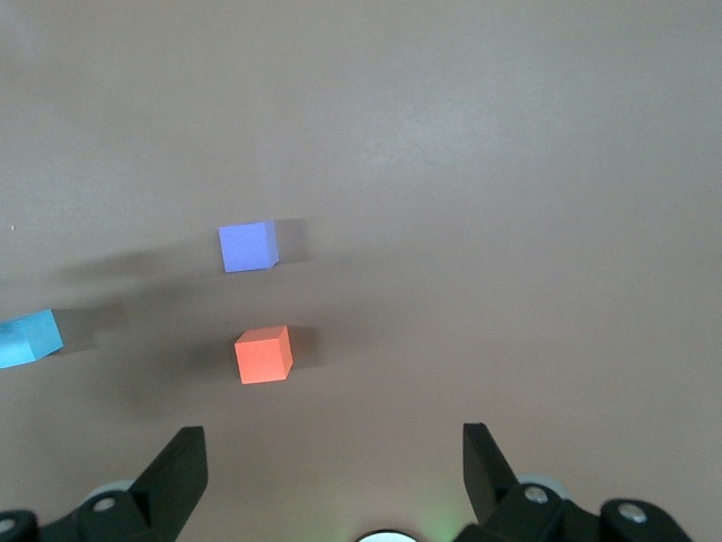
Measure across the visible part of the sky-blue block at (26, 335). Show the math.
Actual size ≈ 6.4 cm
Opposite edges: (21, 316), (33, 361)
Size in the image = √((33 - 21)² + (361 - 316)²) = 47 px
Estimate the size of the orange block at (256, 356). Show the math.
Actual size ≈ 7.2 cm
Opposite edges: (237, 359), (290, 351)
Size in the image = √((290 - 237)² + (359 - 351)²) = 54 px
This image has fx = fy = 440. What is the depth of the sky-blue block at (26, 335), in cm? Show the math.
Distance = focal length · actual size / size in the image = 440 · 6.4 / 47 = 59.9 cm
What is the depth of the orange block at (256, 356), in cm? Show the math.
Distance = focal length · actual size / size in the image = 440 · 7.2 / 54 = 58.7 cm
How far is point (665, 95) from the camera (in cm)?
57.6
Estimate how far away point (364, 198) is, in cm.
61.1
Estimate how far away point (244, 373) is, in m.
0.60
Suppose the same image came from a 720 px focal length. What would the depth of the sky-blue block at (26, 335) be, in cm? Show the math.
Distance = focal length · actual size / size in the image = 720 · 6.4 / 47 = 98.0 cm
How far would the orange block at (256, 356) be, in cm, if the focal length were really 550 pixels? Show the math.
Distance = focal length · actual size / size in the image = 550 · 7.2 / 54 = 73.3 cm
